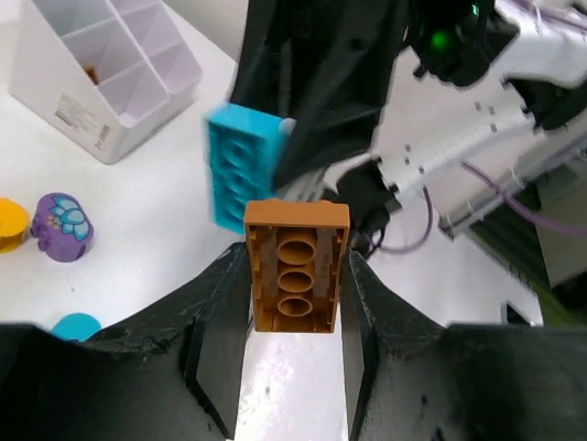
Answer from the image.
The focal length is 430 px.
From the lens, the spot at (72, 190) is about 479 millimeters away.
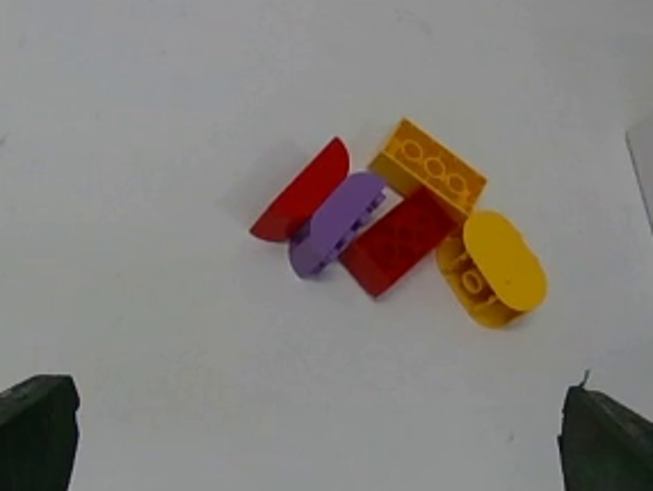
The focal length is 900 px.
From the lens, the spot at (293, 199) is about 459 millimeters away.
